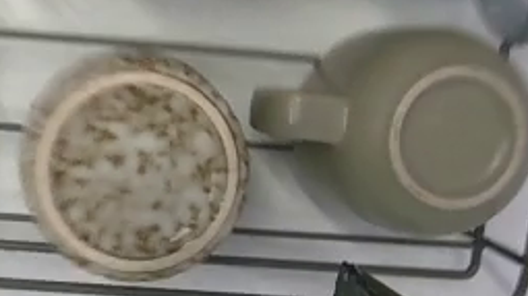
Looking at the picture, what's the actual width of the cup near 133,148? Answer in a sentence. A gripper closing on the cup near 133,148 needs an opening of about 6.4 cm.
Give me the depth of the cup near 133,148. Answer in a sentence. The distance from the camera to the cup near 133,148 is 23.0 cm.
